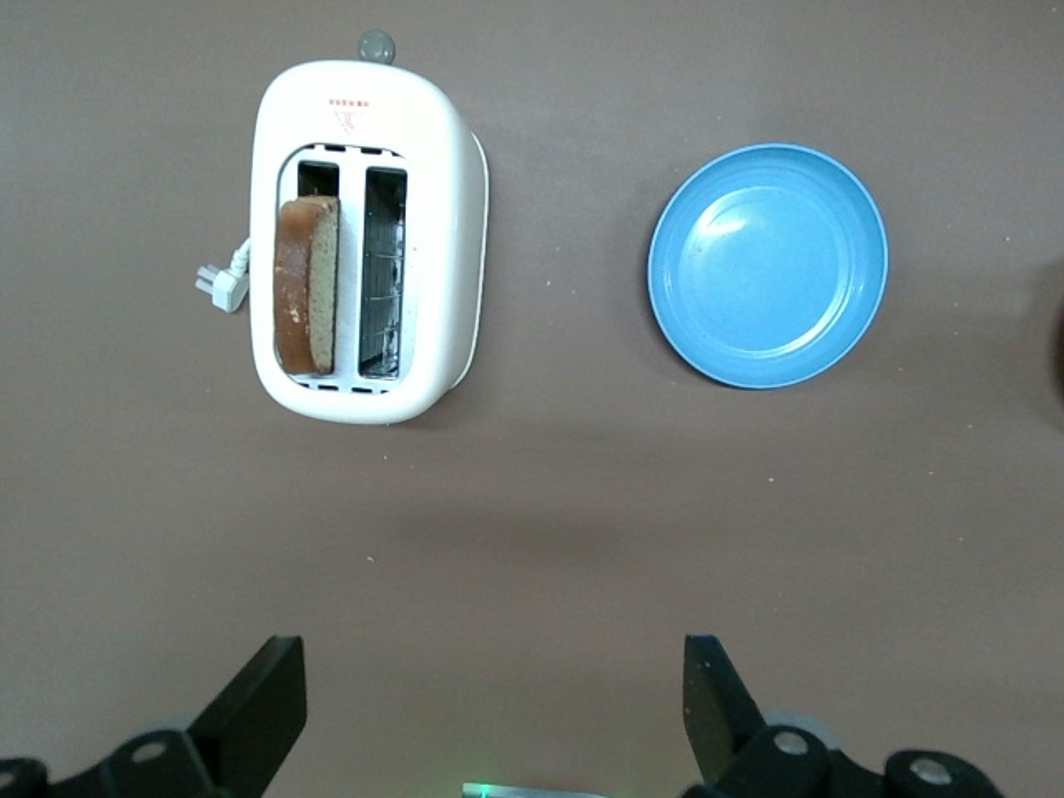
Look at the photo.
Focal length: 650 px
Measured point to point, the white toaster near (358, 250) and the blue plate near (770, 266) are 34.2 centimeters apart.
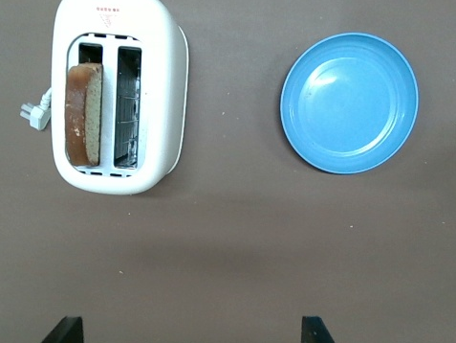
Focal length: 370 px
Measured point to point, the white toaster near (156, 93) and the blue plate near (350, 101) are 30.1 centimeters apart.
